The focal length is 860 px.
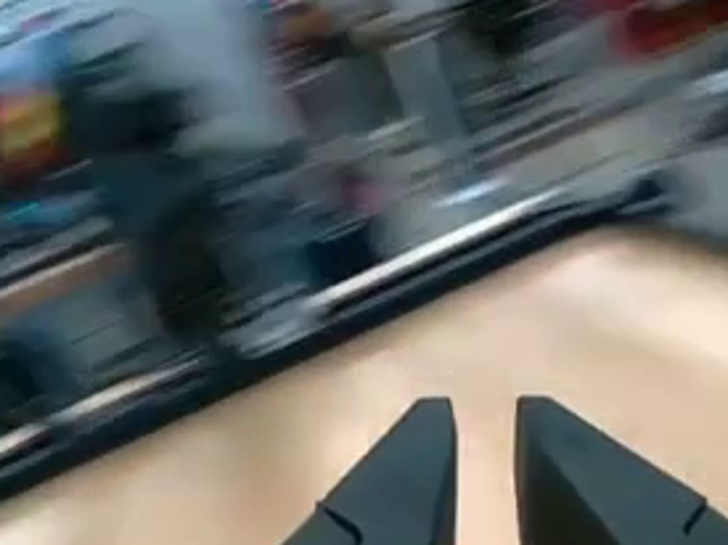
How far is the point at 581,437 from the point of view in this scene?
0.091m

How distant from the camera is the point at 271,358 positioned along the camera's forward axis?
2.523 feet

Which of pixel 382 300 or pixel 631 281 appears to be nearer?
pixel 631 281

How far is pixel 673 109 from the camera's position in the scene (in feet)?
14.589

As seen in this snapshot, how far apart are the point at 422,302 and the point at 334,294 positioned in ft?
0.406

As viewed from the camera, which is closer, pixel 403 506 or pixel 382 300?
pixel 403 506

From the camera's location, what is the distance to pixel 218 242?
2.436ft

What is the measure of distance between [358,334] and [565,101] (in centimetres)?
422.7

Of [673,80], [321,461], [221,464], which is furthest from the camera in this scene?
[673,80]

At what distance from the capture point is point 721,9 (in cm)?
438.4

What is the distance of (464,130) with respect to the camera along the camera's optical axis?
185.25 inches

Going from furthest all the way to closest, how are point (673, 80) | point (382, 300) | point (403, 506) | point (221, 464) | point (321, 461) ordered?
1. point (673, 80)
2. point (382, 300)
3. point (221, 464)
4. point (321, 461)
5. point (403, 506)

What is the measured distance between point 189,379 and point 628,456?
0.697m

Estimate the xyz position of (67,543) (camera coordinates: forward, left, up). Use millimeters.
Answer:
(589, 199, -183)

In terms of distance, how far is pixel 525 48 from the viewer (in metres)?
4.657

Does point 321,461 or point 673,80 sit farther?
point 673,80

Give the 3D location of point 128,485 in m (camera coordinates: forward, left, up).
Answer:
(0.644, 0.172, -0.157)

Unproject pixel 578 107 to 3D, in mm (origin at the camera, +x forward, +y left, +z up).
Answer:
(4741, -1180, 904)

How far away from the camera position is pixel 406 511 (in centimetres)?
7.3

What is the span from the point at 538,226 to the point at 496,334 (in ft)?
0.726

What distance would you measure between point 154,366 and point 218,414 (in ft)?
0.274

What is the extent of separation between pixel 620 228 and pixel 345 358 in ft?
0.887

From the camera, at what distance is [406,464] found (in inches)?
3.28
